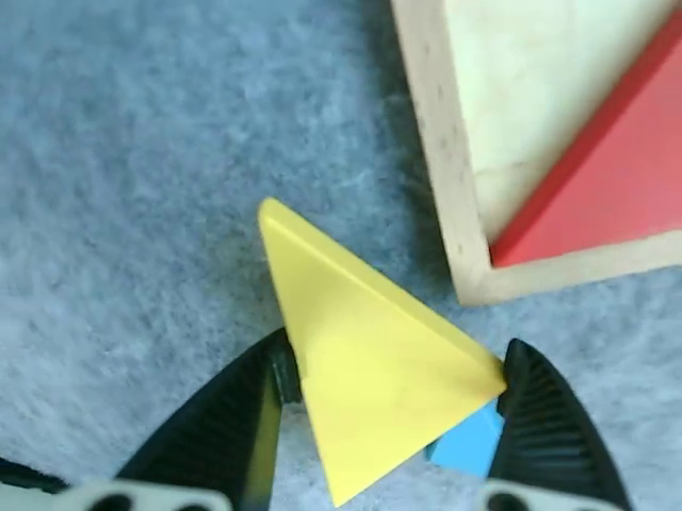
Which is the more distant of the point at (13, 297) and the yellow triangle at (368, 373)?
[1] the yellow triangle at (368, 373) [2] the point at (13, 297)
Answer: [2]
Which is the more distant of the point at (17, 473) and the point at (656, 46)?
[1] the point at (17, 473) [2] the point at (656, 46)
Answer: [1]
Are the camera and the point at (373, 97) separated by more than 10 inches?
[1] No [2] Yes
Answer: [1]
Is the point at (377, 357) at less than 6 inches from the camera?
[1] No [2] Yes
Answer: [2]
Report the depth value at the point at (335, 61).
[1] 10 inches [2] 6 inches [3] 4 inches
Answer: [3]
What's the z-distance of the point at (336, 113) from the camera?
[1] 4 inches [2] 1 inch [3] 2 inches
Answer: [1]
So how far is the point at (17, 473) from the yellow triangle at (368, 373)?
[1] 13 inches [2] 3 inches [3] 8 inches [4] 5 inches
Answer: [4]
